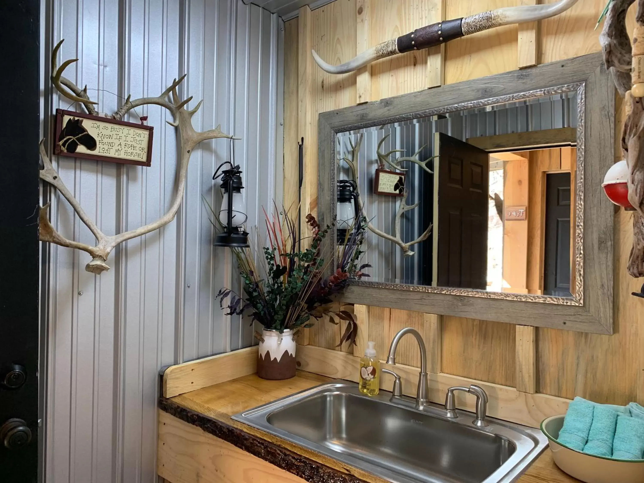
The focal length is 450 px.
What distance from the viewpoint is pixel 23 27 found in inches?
32.8

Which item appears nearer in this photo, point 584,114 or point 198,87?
point 584,114

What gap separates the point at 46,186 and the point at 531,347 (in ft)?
4.81

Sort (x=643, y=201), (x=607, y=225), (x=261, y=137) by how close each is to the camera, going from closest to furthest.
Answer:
(x=643, y=201), (x=607, y=225), (x=261, y=137)

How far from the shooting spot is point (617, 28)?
0.87 meters

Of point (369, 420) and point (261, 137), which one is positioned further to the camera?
point (261, 137)

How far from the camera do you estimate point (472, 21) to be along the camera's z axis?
138 cm

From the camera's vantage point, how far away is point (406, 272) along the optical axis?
62.1 inches

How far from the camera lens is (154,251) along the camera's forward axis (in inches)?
59.8

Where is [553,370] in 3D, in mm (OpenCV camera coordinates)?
(674, 376, 1307)

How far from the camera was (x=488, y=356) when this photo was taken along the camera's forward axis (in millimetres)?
1423

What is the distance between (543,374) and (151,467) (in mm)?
1302

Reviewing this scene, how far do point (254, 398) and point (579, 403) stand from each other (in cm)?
97

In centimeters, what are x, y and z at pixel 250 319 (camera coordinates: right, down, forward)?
(-29, 32, 183)

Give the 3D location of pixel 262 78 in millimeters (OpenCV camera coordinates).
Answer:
(-250, -681, 1881)

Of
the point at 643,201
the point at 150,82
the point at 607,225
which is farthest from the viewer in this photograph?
the point at 150,82

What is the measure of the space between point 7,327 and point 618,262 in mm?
1416

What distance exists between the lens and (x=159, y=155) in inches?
59.9

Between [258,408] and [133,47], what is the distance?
1227 mm

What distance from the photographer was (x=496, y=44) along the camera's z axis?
4.59ft

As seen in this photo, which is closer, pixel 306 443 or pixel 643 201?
pixel 643 201

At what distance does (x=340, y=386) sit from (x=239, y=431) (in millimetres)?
488

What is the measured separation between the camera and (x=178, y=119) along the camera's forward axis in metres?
1.54
